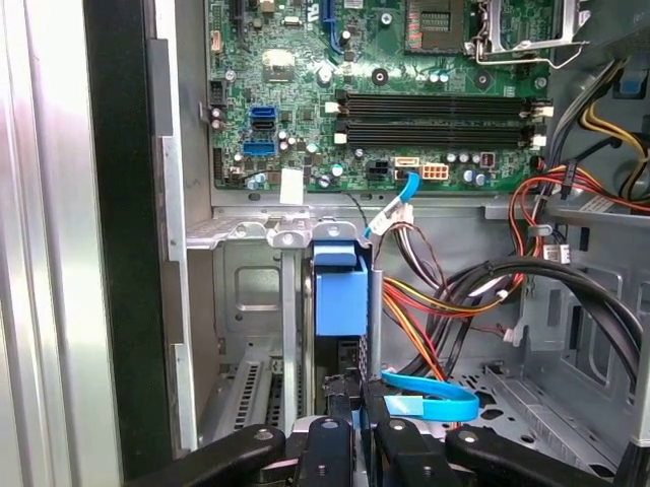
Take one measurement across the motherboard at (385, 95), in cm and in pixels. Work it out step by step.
Real size ≈ 24.4 cm
Edges: (210, 95), (545, 95)
Apparent size = 545 - 210 = 335 px
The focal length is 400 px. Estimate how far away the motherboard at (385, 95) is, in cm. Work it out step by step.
Depth = focal length × real size / apparent size = 400 × 24.4 / 335 = 29.1 cm
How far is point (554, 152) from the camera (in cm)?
29.6
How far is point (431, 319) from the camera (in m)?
0.276
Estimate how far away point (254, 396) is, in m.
0.264
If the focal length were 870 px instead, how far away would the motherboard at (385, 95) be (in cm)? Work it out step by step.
Depth = focal length × real size / apparent size = 870 × 24.4 / 335 = 63.4 cm
